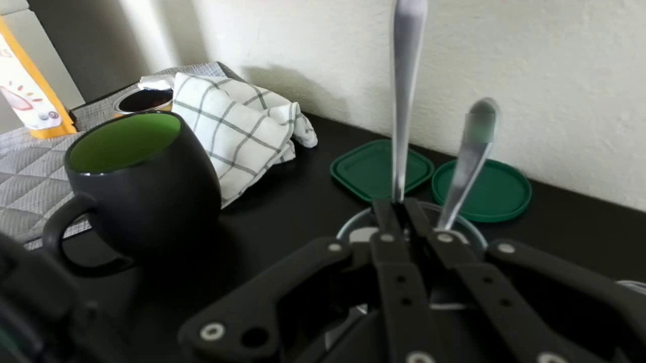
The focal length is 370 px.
the wall at pixel (555, 75) depth estimate (meters) = 0.302
pixel of the dark mug = (146, 187)
point (133, 54) depth from viewpoint (meters) = 0.795
